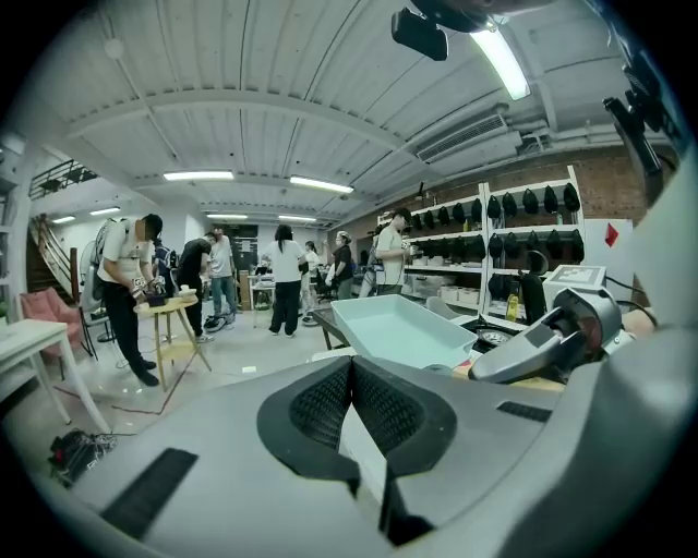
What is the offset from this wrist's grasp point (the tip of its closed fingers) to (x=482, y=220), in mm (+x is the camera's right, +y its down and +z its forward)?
(1559, -711, 1455)

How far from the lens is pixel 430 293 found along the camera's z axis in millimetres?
2237

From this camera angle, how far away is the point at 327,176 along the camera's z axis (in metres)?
3.272

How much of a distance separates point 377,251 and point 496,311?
4.981 ft

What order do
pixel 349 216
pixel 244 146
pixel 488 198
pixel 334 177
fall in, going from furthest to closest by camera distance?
pixel 349 216
pixel 334 177
pixel 244 146
pixel 488 198

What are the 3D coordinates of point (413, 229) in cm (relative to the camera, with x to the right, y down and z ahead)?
(117.8, -85.5, 279.9)

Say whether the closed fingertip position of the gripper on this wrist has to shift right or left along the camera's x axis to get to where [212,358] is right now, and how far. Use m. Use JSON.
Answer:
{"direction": "left", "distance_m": 1.623}

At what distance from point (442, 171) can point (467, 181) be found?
461mm

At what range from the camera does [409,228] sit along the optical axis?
2.612m

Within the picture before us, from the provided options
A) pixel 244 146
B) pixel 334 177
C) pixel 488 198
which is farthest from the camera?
pixel 334 177

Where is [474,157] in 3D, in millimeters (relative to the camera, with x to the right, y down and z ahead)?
(1862, -1762, 1757)

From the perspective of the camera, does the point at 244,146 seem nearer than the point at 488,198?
No

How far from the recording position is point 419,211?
238.3 centimetres

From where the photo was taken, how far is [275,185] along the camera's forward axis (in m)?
3.189

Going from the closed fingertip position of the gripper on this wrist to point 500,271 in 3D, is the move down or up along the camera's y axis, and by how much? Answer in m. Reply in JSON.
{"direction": "up", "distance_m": 0.107}

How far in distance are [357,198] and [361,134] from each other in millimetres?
2385

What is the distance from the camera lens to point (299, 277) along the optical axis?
86.91 inches

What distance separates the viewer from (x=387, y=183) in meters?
3.599

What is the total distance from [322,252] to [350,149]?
3775 mm

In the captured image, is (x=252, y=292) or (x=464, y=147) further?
(x=252, y=292)

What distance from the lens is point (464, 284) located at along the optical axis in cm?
229.1

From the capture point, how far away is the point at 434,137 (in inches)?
72.92

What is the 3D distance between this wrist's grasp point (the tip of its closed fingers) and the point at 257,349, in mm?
2297

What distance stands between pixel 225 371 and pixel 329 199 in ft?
15.113

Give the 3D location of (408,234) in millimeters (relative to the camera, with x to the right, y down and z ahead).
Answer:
(1087, -762, 2848)

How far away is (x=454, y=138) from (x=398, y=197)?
6.826 ft
